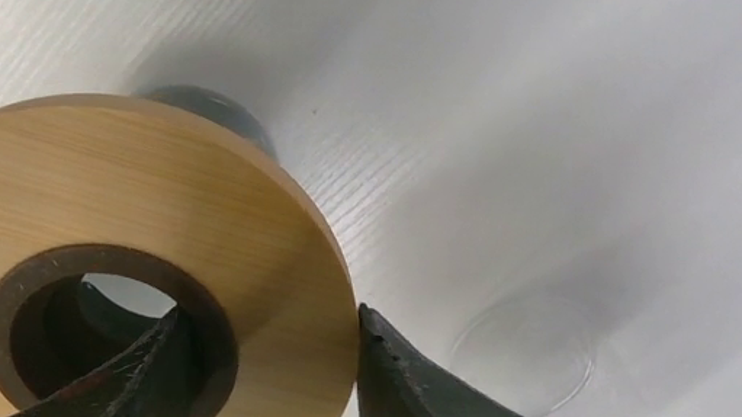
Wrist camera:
Left or right: where is the round wooden disc @ <39, 175> relative to the jaws? left
